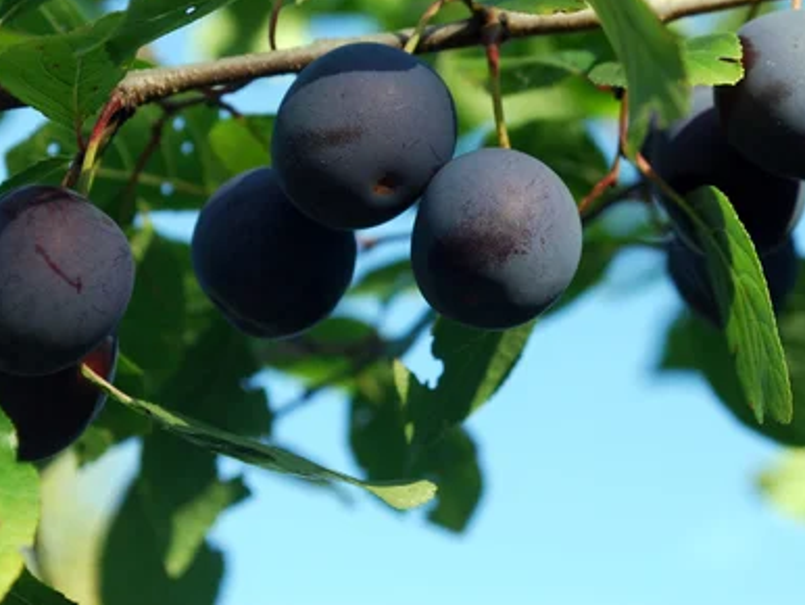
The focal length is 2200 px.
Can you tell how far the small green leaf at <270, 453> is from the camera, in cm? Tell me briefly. The small green leaf at <270, 453> lies at roughly 35.5 cm from the camera.
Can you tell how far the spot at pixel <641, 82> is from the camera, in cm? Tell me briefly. The spot at pixel <641, 82> lies at roughly 32.6 cm from the camera.
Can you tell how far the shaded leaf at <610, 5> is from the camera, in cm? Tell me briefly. The shaded leaf at <610, 5> lies at roughly 33.0 cm from the camera.
